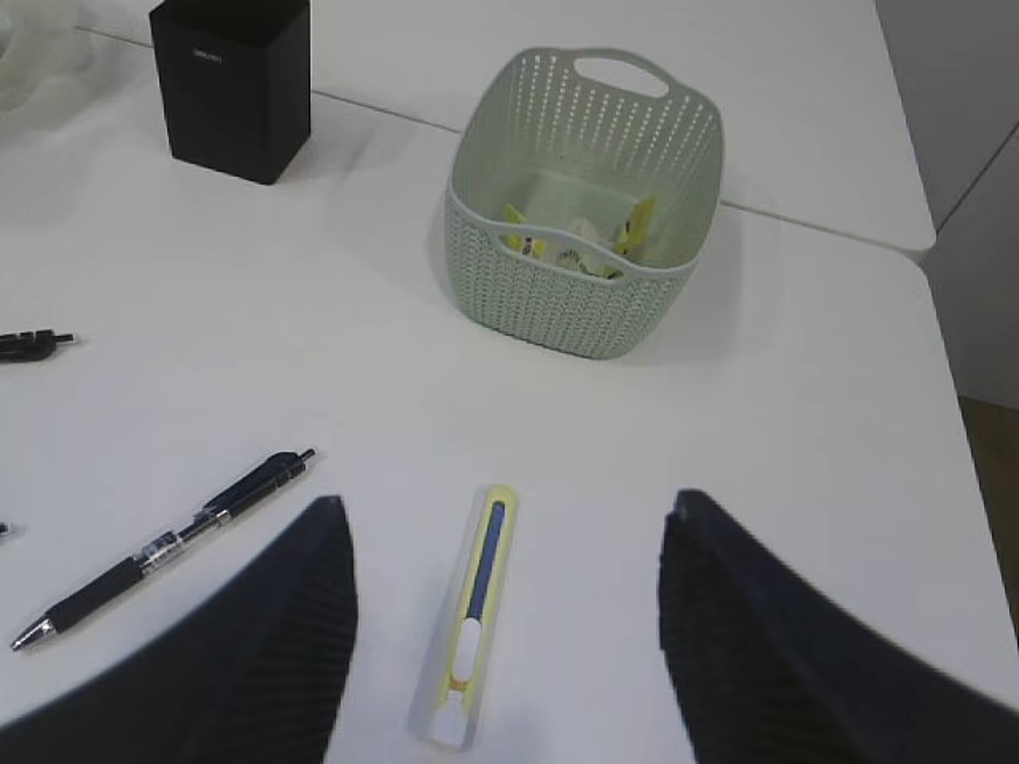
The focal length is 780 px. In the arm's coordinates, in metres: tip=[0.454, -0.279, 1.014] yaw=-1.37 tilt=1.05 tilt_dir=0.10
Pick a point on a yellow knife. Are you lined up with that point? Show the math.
Yellow knife: pixel (475, 613)
Where the gripper would land if it went straight down: below the picture
Offset right in the picture ≈ 0.030 m
Offset up in the picture ≈ 0.059 m
Picture right, in the arm's axes = (cos(yaw), sin(yaw)) = (cos(-1.37), sin(-1.37)) = (0.199, -0.980)
Picture up, in the arm's axes = (-sin(yaw), cos(yaw)) = (0.980, 0.199)
Move = offset right · picture right + offset up · picture up = 0.030 · (0.199, -0.980) + 0.059 · (0.980, 0.199) = (0.064, -0.018) m
Goal = tip + move = (0.454, -0.279) + (0.064, -0.018) = (0.518, -0.297) m
Length of the move = √(0.064² + (-0.018)²) = 0.066 m
Lined up (within 0.02 m)? 0.066 ≥ 0.02, so no
